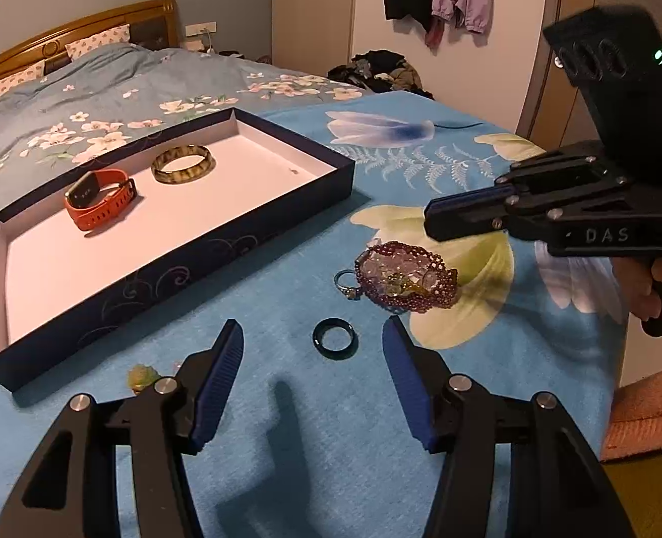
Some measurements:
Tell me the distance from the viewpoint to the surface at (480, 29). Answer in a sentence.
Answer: The distance between the lens and the surface at (480, 29) is 1010 millimeters.
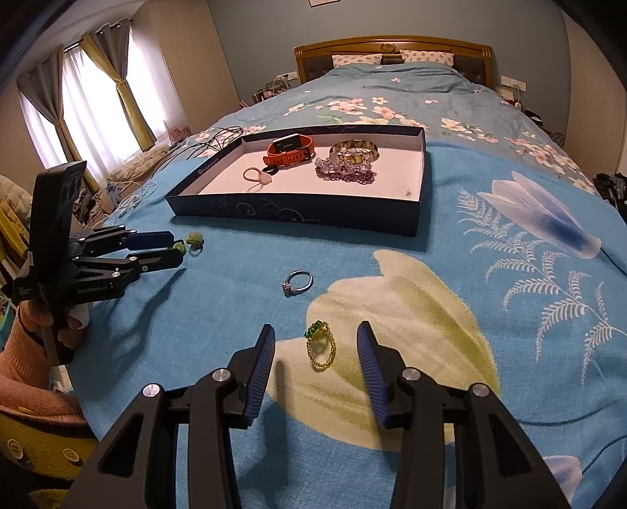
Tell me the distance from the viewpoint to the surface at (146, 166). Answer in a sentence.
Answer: The distance between the lens and the surface at (146, 166) is 1638 millimeters.
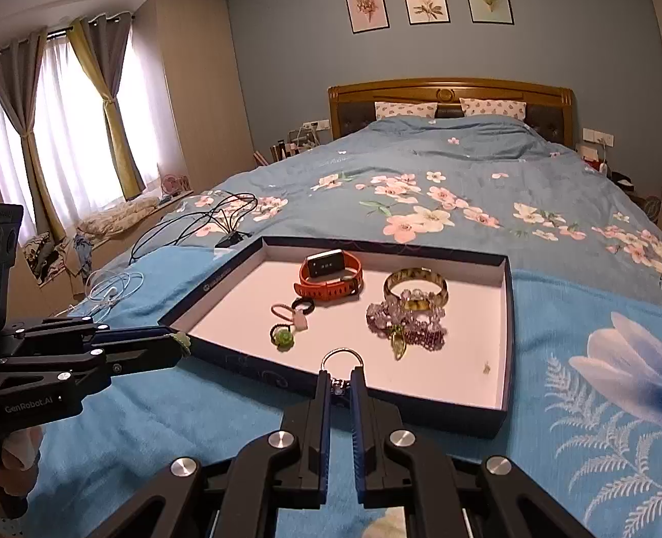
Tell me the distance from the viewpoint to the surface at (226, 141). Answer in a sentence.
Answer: The distance between the lens and the surface at (226, 141) is 2608 millimeters.
